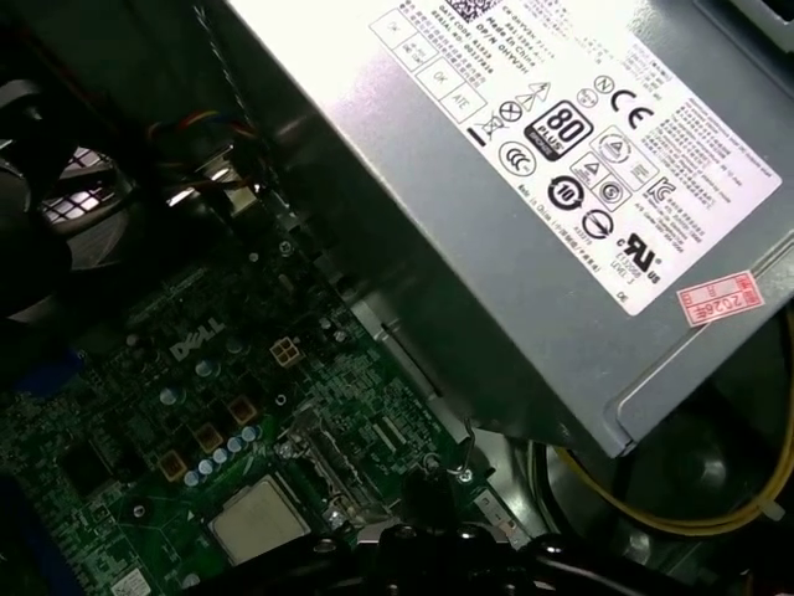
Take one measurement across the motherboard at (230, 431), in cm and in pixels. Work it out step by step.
True size: about 15.8 cm
Edges: (64, 559), (364, 329)
Size in the image = sqrt((364 - 64)^2 + (559 - 329)^2) = 378 px
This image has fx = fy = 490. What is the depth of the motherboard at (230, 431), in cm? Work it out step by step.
Distance = focal length * true size / size in the image = 490 * 15.8 / 378 = 20.5 cm
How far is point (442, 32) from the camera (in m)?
0.098
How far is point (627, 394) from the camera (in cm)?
8.4
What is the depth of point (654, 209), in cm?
9.1
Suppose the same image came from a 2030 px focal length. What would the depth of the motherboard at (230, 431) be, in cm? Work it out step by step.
Distance = focal length * true size / size in the image = 2030 * 15.8 / 378 = 84.9 cm
